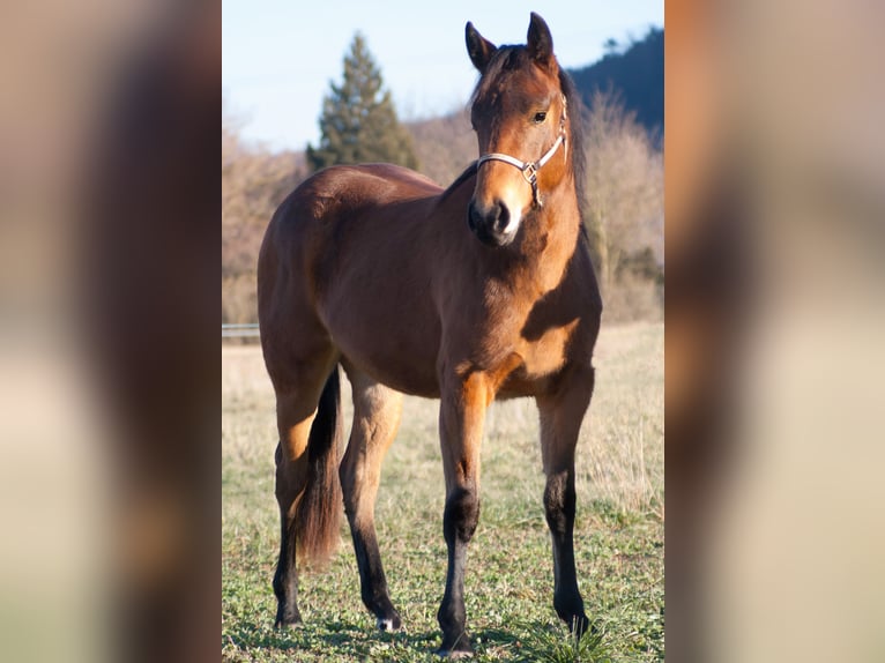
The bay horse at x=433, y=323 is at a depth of 445.5 cm.
